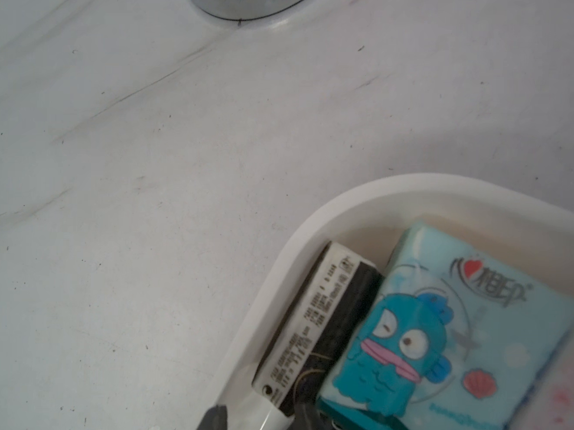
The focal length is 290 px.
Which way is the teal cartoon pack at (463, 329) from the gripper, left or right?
For the teal cartoon pack at (463, 329), it's right.
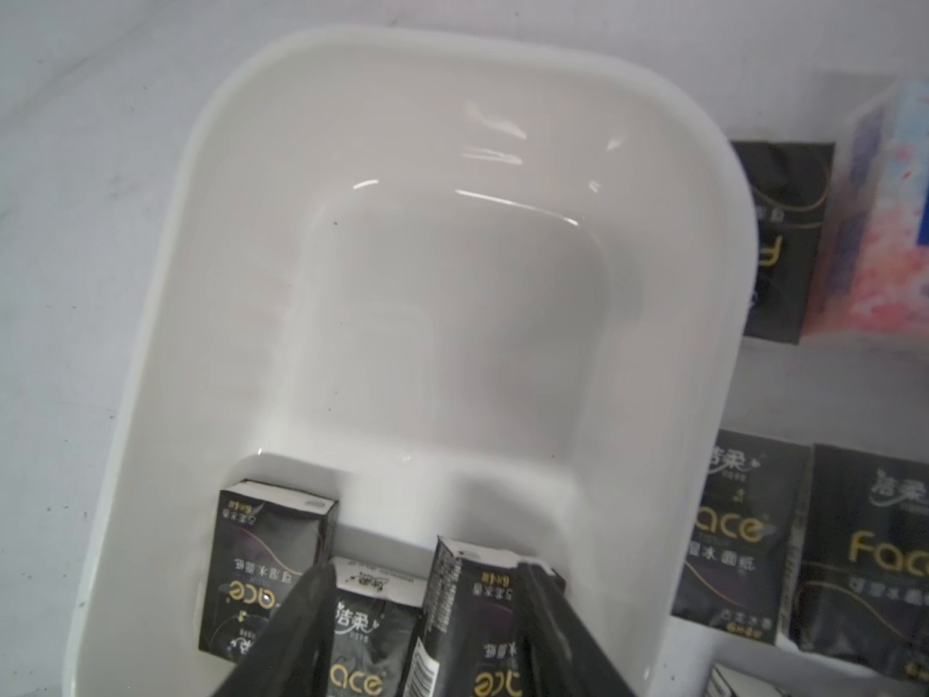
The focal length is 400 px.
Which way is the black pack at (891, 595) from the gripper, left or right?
For the black pack at (891, 595), it's right.
